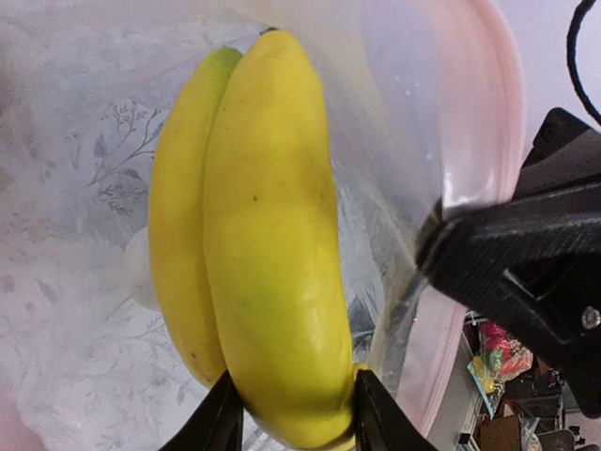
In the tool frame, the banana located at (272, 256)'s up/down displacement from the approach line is 53 mm up.
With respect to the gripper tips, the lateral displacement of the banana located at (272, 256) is 5 mm left.
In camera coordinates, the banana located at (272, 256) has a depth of 64 mm.
